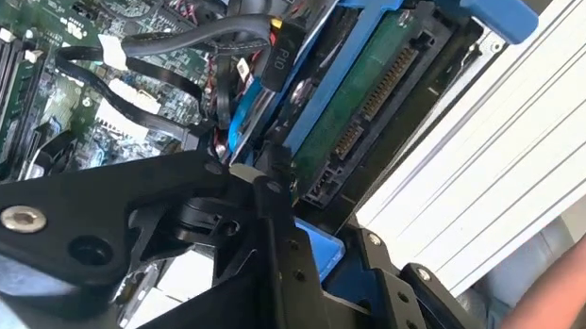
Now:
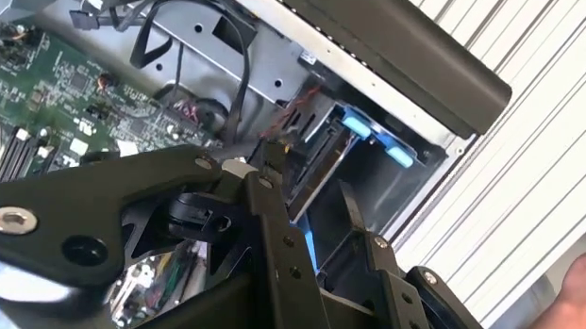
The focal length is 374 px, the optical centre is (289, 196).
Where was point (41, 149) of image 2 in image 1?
[28, 53]
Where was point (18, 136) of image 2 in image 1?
[1, 36]
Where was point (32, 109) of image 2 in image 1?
[14, 6]
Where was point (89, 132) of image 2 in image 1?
[79, 35]
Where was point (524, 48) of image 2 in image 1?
out of view
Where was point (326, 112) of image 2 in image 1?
out of view
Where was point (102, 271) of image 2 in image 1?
on the gripper
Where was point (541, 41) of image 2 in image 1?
out of view
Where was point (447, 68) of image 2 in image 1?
out of view
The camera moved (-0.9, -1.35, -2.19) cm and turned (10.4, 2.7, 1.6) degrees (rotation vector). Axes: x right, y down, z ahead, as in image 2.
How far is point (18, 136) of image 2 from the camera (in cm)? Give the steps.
Match in image 1: (1, 36)
Lens distortion: small
With the camera's turn undone = (1, 36) rotated by (-10.4, -2.7, -1.6) degrees = (-14, 115)
Parallax in x = -14 - 18 = -32 px
Pixels from centre = -14 - 289 = -303 px
Depth = (focal length * move right - pixels from centre * move ahead) / parallax = (374 * (-0.9) - (-303) * (-2.19)) / (-32) = (-336.6 - 663.57) / (-32) = -1000.17 / (-32) = 31.3 cm
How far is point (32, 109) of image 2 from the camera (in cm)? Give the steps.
Match in image 1: (14, 6)
Lens distortion: small
With the camera's turn undone = (14, 6) rotated by (-10.4, -2.7, -1.6) degrees = (2, 87)
Parallax in x = 2 - 32 = -30 px
Pixels from centre = 2 - 289 = -287 px
Depth = (focal length * move right - pixels from centre * move ahead) / parallax = (374 * (-0.9) - (-287) * (-2.19)) / (-30) = (-336.6 - 628.53) / (-30) = -965.13 / (-30) = 32.2 cm
